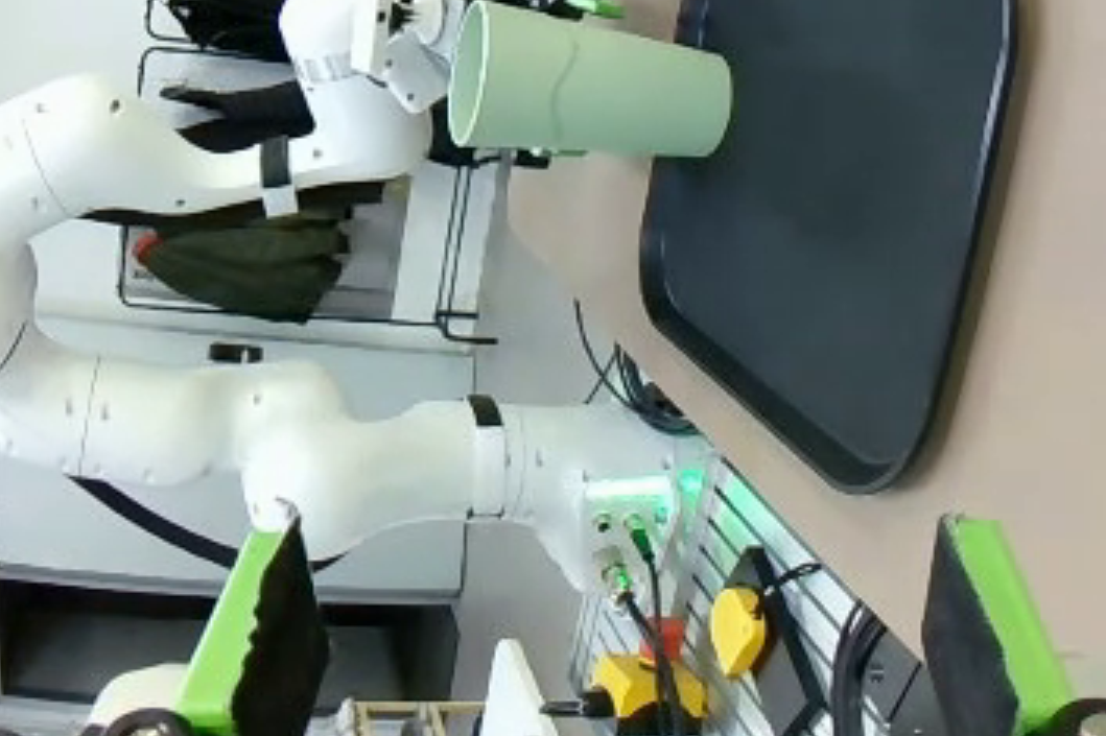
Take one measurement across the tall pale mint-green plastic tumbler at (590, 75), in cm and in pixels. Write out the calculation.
Physical span ≈ 7.3 cm
Edges: (585, 151), (594, 26)
Apparent span = √((594 − 585)² + (151 − 26)²) = 125 px
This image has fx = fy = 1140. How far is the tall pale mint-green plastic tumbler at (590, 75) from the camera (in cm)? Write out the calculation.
Distance = focal length × physical span / apparent span = 1140 × 7.3 / 125 = 66.6 cm
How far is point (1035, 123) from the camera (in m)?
0.42
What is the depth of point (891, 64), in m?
0.52
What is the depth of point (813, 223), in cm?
58.1
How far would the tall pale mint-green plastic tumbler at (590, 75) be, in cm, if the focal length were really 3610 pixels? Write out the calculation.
Distance = focal length × physical span / apparent span = 3610 × 7.3 / 125 = 210.8 cm
